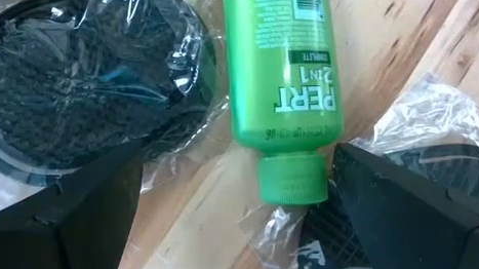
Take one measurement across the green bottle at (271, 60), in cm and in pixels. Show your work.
True size ≈ 3.5 cm
Opposite edges: (229, 64), (334, 56)
Apparent size = √((334 − 229)² + (64 − 56)²) = 105 px
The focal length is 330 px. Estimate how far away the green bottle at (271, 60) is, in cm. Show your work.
Distance = focal length × true size / apparent size = 330 × 3.5 / 105 = 11.0 cm
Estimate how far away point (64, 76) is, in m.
0.119
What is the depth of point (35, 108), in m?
0.117
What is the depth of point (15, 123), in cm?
11.7
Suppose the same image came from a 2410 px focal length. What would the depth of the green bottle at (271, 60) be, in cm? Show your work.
Distance = focal length × true size / apparent size = 2410 × 3.5 / 105 = 80.3 cm
